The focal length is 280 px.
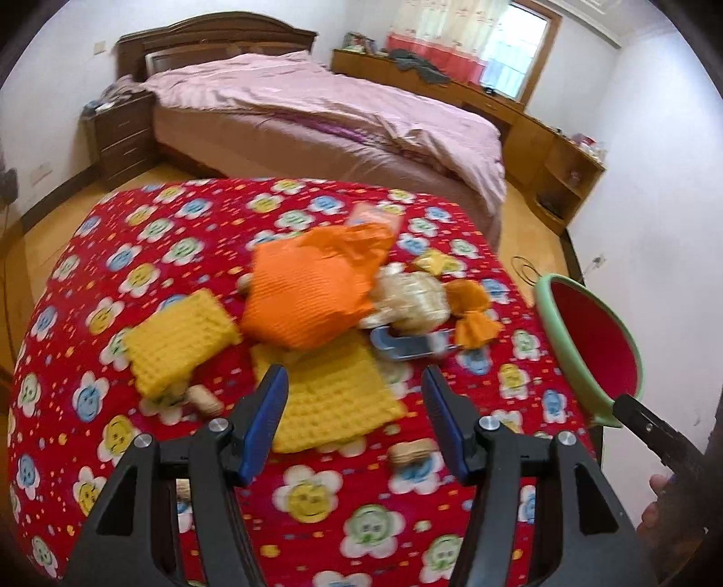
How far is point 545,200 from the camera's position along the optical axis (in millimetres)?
2138

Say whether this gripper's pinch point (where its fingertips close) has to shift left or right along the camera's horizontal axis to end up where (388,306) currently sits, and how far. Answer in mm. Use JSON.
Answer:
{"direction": "right", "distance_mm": 22}

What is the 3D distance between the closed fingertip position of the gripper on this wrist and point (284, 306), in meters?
0.065

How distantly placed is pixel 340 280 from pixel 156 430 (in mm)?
169

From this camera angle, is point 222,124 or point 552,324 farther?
point 222,124

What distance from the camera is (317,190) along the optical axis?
1.123 feet

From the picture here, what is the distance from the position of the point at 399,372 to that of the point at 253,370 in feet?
0.349

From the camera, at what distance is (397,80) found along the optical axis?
2.409 metres

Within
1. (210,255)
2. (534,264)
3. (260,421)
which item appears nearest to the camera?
(260,421)

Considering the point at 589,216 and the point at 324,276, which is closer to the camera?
the point at 324,276

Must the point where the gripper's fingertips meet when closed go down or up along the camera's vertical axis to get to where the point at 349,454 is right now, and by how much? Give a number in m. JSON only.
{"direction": "down", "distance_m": 0.063}

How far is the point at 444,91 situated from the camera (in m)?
2.293

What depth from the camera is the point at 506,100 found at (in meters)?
2.243

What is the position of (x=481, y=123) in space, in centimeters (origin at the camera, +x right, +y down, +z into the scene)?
(84.6, -120.1, 148.9)

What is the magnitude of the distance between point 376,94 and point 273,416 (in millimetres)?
1847

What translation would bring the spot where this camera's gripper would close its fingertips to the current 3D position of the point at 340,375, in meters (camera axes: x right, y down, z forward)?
(-0.012, 0.015, 0.045)

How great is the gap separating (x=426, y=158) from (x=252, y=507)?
0.899 meters

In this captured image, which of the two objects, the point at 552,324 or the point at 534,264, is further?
the point at 534,264

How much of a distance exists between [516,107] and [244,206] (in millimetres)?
3446

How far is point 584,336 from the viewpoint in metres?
0.372

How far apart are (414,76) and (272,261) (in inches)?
129.69

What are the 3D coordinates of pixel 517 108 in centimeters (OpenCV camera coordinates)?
(181.2, -216.6, 222.8)

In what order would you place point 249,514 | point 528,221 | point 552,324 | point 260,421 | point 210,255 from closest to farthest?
point 260,421, point 249,514, point 210,255, point 552,324, point 528,221

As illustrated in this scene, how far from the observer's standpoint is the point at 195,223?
257 millimetres

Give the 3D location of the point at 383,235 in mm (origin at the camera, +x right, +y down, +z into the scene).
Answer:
(20, -50, 216)

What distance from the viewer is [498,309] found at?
27.3cm

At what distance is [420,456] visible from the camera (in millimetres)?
154
